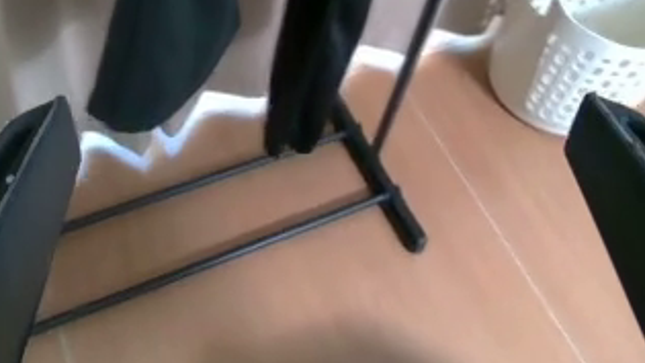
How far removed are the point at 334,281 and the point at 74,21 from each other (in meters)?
0.64

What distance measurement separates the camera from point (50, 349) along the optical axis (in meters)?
1.09

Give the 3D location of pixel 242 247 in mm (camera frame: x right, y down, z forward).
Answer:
(-152, 120, 1243)

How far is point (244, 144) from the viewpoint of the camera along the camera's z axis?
137.8 centimetres

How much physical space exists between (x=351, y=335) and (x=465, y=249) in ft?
1.00

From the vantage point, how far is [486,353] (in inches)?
48.02

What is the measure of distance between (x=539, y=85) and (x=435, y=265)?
17.77 inches

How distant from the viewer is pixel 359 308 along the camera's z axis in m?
1.23

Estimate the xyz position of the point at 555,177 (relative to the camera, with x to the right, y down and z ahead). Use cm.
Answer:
(49.9, -1.1, 147.3)

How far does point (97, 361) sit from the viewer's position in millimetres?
1088

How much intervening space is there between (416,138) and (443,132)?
0.07m

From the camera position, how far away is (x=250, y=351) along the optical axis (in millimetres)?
1144

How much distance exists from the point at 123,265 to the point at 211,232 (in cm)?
17.2

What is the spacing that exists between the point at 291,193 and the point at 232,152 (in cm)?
15.2

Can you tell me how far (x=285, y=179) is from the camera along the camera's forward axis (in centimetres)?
134.9

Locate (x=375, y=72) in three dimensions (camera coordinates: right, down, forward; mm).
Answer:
(118, -250, 1528)

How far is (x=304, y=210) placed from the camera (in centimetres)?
132.1

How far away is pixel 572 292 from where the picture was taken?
1.32m
